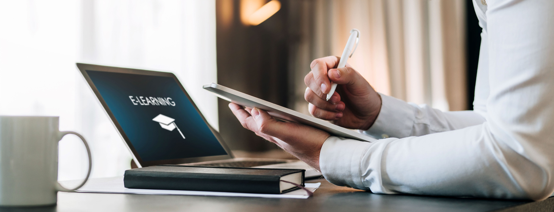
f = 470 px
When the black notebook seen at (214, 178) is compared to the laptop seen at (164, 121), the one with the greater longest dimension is the laptop.
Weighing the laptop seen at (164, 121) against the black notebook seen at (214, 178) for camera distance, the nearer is the black notebook.
